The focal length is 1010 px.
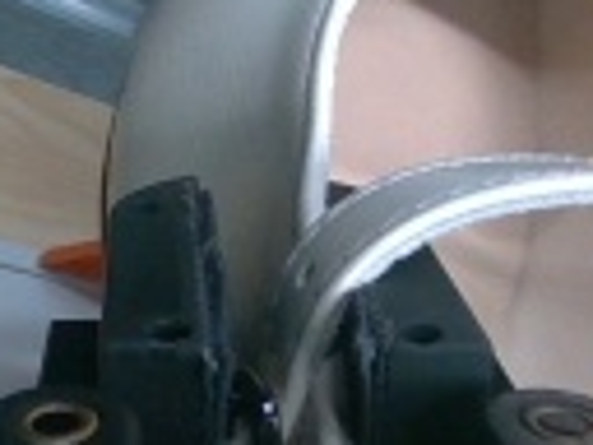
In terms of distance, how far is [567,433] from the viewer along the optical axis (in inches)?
2.95

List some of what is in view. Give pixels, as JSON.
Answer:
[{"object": "shoe", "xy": [266, 30]}, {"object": "strap", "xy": [521, 206]}]

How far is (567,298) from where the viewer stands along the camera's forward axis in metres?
0.18

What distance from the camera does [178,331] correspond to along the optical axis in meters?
0.08

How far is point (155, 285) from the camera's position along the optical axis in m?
0.09

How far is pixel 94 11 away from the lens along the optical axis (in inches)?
52.40

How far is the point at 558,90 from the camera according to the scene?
7.21 inches

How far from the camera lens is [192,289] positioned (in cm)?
8.7

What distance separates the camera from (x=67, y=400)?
0.242ft
